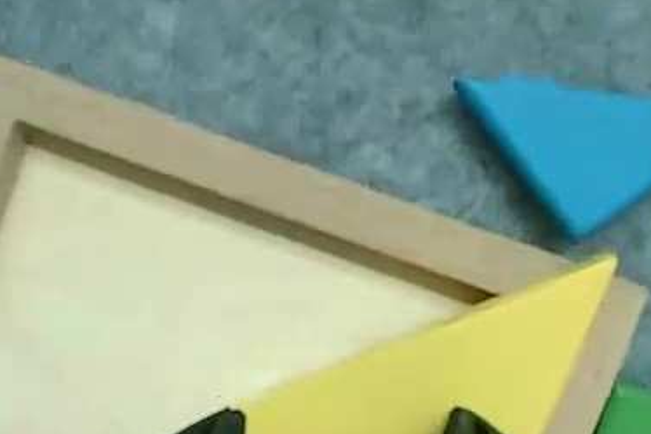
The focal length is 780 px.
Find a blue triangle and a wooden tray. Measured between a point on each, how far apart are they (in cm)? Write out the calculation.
Blue triangle: pixel (592, 150), depth ≈ 12.5 cm
Wooden tray: pixel (124, 269), depth ≈ 13.9 cm
Difference across the image ≈ 8.0 cm
Depth difference = 13.9 - 12.5 = 1.4 cm
Total distance = √(difference across the image² + depth difference²) = √(8.0² + 1.4²) = 8.1 cm
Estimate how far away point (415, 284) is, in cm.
13.5
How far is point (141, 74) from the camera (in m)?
0.141
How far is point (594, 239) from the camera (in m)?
0.136
